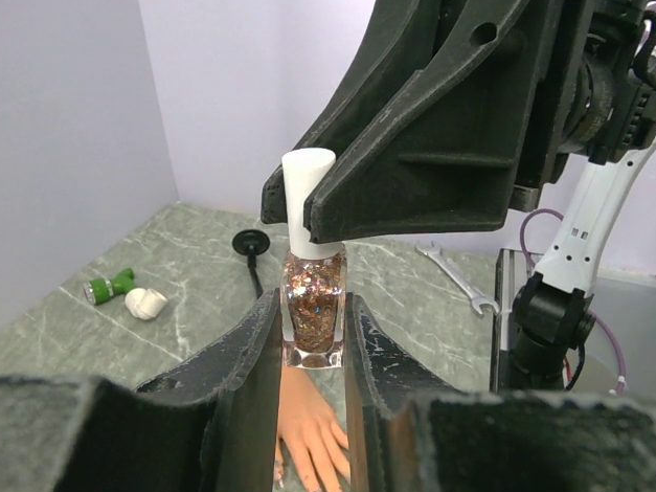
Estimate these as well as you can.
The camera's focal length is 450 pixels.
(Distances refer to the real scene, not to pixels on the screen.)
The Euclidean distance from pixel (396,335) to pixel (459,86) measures 0.554 m.
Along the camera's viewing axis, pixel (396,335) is 0.667 m out.
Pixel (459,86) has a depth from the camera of 0.148 m.
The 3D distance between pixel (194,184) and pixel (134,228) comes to 0.163 m.
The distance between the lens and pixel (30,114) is 0.667 m.
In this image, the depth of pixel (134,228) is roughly 0.920 m.
